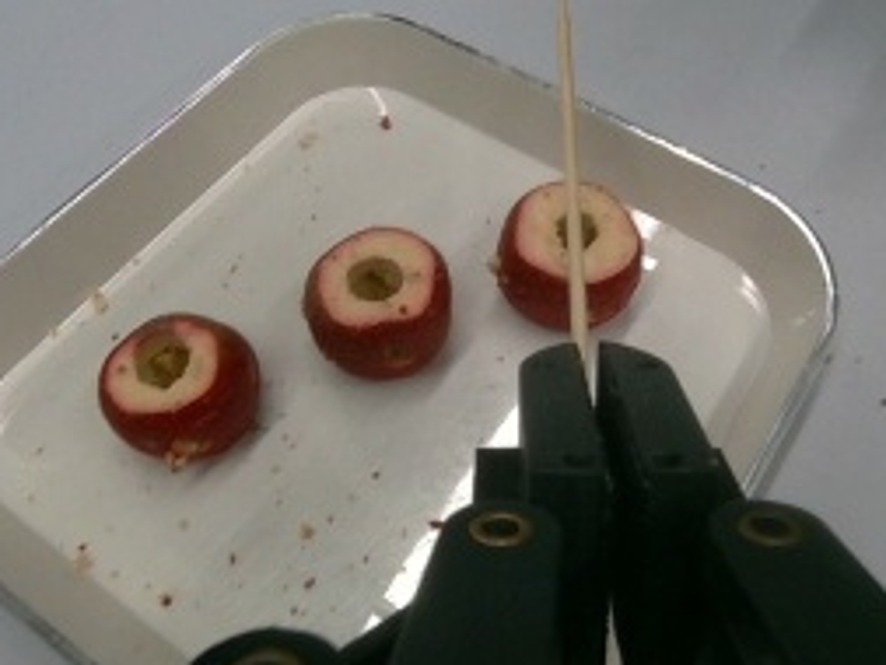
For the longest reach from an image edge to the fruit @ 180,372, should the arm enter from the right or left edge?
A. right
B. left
A. right
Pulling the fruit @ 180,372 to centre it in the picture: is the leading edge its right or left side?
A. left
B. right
B. right
